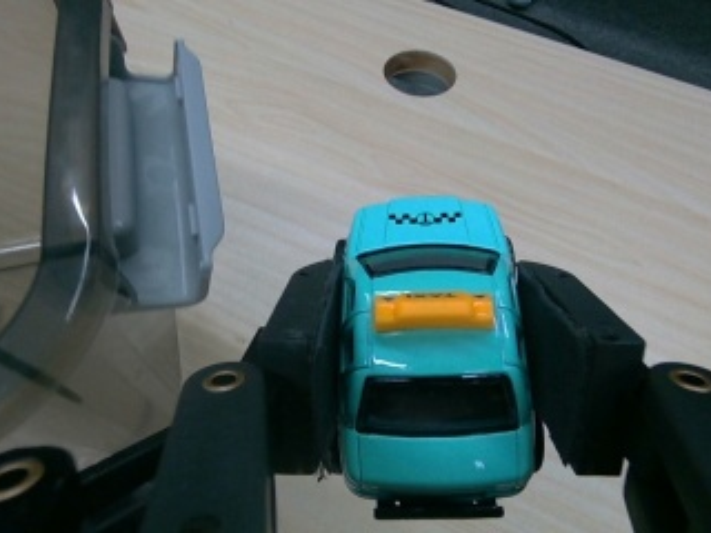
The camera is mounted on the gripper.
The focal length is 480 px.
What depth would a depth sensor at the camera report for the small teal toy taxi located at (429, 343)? 7.5 centimetres
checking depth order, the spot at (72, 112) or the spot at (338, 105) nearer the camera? the spot at (72, 112)
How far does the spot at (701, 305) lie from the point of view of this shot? 23.5 centimetres
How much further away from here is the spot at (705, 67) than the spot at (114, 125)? 124.3 centimetres
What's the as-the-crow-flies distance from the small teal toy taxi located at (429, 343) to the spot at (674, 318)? 21.6 centimetres
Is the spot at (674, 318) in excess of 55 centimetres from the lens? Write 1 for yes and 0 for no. 0
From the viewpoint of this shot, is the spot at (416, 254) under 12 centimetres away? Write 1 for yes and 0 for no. 1
